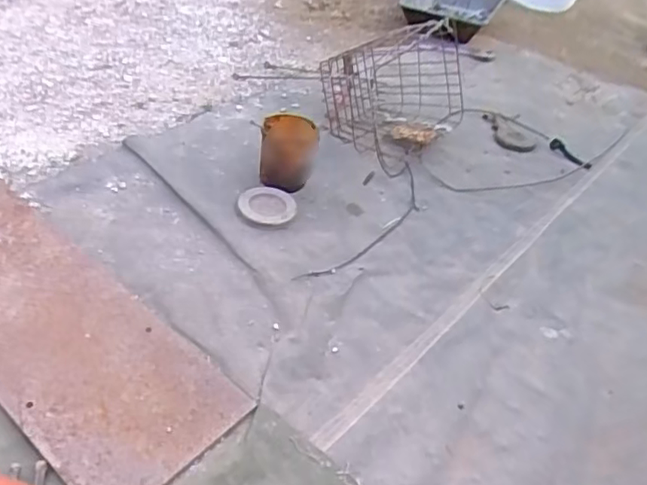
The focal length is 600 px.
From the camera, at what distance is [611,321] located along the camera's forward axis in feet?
3.71

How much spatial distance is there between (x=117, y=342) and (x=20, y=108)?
864 millimetres

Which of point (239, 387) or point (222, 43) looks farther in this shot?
point (222, 43)

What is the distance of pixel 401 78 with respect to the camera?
1421 mm

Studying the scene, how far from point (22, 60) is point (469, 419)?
1537 mm

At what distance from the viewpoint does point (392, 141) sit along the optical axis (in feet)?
4.63

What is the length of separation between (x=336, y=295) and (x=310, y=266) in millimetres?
74

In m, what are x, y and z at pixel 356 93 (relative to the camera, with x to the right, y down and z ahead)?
(0.072, -0.329, 1.338)

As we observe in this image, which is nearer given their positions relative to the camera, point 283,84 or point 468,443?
point 468,443

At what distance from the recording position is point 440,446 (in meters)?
0.87

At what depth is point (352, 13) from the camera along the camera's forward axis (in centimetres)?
185.5

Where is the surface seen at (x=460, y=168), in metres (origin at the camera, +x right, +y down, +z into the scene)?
(0.309, -0.168, 1.384)

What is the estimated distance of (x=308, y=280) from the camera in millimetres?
1067

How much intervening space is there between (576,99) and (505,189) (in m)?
0.54

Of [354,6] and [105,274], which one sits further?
[354,6]

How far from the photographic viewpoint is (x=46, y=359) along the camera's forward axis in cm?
86.7

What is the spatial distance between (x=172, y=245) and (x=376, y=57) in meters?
0.60

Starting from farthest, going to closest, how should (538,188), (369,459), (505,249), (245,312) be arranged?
(538,188), (505,249), (245,312), (369,459)

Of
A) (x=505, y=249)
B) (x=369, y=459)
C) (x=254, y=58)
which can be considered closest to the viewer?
(x=369, y=459)

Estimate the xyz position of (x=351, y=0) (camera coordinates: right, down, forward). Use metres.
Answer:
(0.084, -0.738, 1.840)

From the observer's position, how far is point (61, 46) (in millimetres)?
1792

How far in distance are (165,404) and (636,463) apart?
681 mm

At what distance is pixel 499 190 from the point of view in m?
1.34
